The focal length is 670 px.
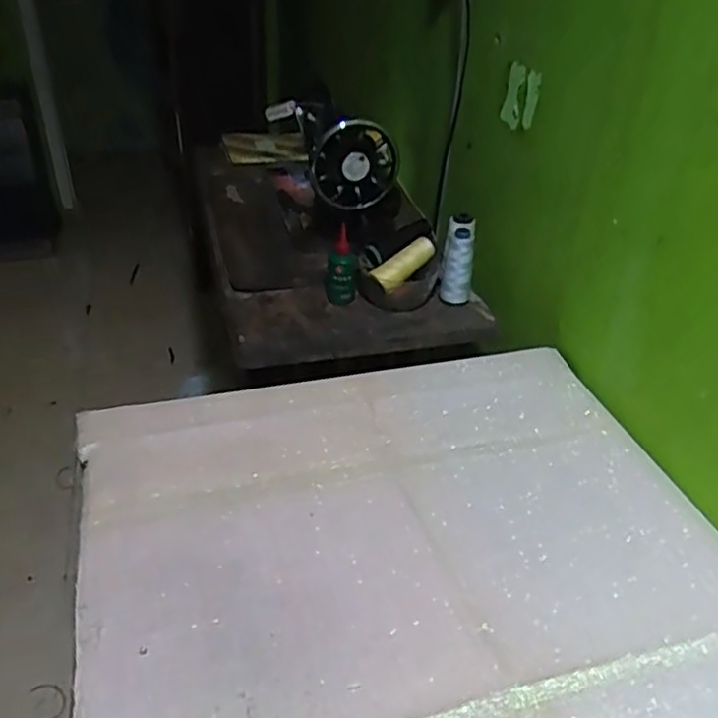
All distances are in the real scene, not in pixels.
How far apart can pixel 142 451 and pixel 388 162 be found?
548 mm

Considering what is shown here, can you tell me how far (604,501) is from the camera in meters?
0.689

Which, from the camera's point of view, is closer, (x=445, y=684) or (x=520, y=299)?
(x=445, y=684)

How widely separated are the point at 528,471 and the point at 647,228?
287 mm

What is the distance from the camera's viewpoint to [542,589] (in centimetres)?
60.6

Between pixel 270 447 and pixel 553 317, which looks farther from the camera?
pixel 553 317

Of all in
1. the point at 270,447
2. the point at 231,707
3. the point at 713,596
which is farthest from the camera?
the point at 270,447

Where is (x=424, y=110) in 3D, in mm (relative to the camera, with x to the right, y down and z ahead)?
(115, -435, 1174)

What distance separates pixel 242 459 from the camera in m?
0.721

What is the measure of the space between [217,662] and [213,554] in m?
0.105

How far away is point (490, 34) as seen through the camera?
0.929m

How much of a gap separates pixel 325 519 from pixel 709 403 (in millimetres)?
397

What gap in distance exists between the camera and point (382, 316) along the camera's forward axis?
960 mm

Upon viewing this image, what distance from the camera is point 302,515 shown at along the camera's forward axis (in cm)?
66.6

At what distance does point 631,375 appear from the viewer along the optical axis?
0.767 meters

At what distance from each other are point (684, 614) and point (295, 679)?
13.37 inches

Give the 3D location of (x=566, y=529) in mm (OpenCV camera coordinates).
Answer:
(204, 168, 660)

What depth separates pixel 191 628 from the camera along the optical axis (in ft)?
1.838

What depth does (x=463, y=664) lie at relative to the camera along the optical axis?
545mm

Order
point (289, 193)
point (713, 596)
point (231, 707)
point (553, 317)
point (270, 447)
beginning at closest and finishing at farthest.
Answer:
point (231, 707) → point (713, 596) → point (270, 447) → point (553, 317) → point (289, 193)

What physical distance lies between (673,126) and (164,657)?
0.666 metres

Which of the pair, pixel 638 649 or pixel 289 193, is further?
pixel 289 193

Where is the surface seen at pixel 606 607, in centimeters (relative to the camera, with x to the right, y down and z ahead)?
(21.8, 21.9, 59.1)
